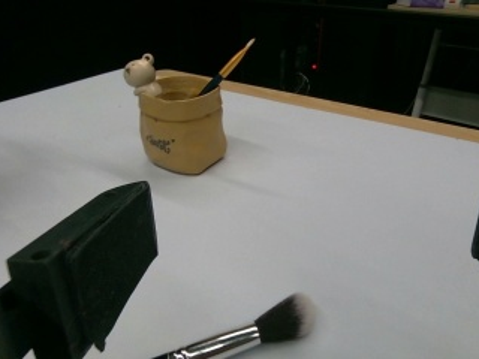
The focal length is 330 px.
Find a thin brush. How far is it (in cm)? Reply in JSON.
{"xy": [285, 323], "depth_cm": 17.1}
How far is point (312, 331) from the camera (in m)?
0.183
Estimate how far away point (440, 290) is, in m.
0.207
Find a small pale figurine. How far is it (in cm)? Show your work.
Position in the image: (139, 74)
Endpoints: (126, 80), (154, 74)
Size in the image = √((154 − 126)² + (80 − 74)²) = 29 px
Actual size ≈ 2.4 cm
Depth = focal length × actual size ÷ size in the image = 330 × 2.4 ÷ 29 = 27.3 cm
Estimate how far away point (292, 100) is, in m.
0.550
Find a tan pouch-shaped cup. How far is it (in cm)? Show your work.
Position in the image: (184, 139)
Endpoints: (140, 127), (220, 123)
Size in the image = √((220 − 140)² + (127 − 123)²) = 80 px
Actual size ≈ 7.5 cm
Depth = focal length × actual size ÷ size in the image = 330 × 7.5 ÷ 80 = 30.9 cm
